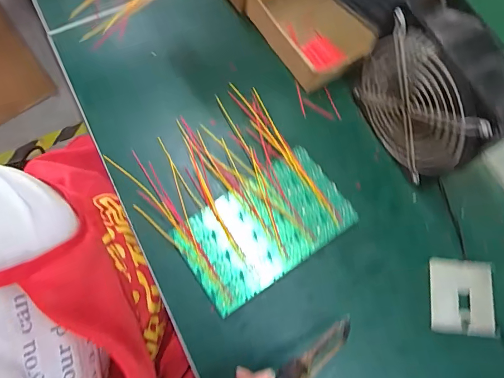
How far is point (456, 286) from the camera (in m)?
0.384
